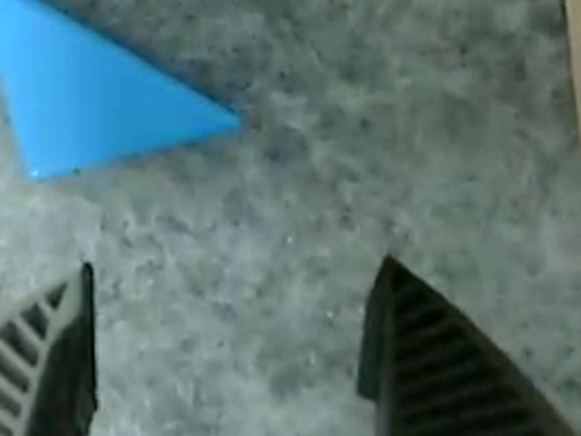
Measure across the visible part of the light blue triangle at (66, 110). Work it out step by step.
Physical size ≈ 2.4 cm
Endpoints: (30, 173), (108, 38)
Size in pixels = √((108 - 30)² + (173 - 38)²) = 156 px
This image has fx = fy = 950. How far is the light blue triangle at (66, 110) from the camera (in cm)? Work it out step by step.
Distance = focal length · physical size / size in pixels = 950 · 2.4 / 156 = 14.6 cm
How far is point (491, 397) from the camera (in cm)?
9.7
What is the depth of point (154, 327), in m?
0.155
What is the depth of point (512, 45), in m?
0.145
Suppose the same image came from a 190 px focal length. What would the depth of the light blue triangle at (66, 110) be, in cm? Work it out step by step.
Distance = focal length · physical size / size in pixels = 190 · 2.4 / 156 = 2.9 cm
